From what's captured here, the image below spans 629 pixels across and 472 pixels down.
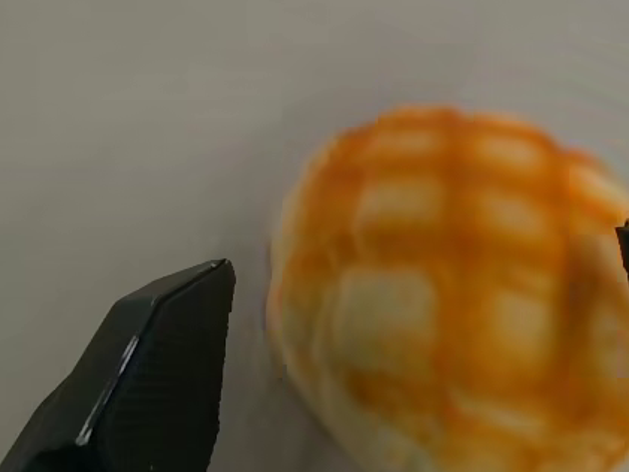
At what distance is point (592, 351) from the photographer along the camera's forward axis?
88mm

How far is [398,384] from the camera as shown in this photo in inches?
3.47

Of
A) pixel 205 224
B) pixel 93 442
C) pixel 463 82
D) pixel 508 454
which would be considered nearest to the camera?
pixel 93 442

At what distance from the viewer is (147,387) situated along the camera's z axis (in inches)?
2.90

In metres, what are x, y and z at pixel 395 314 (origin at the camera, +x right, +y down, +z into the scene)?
(0.013, 0.012, 0.093)

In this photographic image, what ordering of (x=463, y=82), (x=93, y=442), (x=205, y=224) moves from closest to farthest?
(x=93, y=442), (x=205, y=224), (x=463, y=82)

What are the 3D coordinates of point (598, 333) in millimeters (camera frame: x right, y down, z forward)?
(45, 15, 89)

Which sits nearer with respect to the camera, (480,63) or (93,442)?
(93,442)

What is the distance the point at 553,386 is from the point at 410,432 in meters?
0.023

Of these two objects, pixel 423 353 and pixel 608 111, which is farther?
pixel 608 111

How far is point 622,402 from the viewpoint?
0.292 ft

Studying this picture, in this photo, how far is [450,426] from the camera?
85 mm

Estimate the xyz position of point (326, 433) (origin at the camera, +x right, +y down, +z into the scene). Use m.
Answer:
(0.003, 0.038, 0.115)

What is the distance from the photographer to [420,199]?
0.328ft

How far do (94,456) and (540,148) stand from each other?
0.279ft

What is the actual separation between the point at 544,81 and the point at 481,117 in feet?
0.340

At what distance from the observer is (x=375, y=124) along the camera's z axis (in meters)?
0.108

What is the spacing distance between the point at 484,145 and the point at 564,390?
4.4 centimetres

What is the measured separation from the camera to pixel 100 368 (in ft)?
0.235

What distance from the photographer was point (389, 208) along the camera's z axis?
0.098 m

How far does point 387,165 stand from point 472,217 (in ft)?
0.056

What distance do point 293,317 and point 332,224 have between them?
0.054ft
